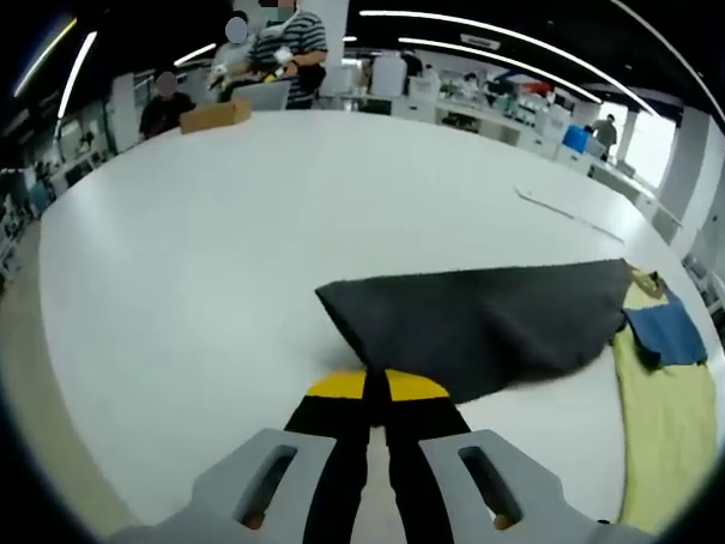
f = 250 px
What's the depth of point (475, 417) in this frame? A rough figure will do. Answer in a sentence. The camera depth at point (475, 417) is 0.13 m.
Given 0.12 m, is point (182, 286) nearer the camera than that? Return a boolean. False
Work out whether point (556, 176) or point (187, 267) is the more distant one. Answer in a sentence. Between point (556, 176) and point (187, 267), the greater distance from the camera belongs to point (556, 176).
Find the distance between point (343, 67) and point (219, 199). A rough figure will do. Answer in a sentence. The actual distance between point (343, 67) and point (219, 199) is close to 2.39 m.
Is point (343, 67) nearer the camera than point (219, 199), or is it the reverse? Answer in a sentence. Of point (343, 67) and point (219, 199), the lower depth value goes to point (219, 199).
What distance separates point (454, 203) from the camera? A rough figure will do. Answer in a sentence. Measured from the camera, point (454, 203) is 0.34 m away.
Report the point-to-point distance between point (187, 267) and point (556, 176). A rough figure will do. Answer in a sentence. The 3D distance between point (187, 267) and point (556, 176) comes to 0.88 m.
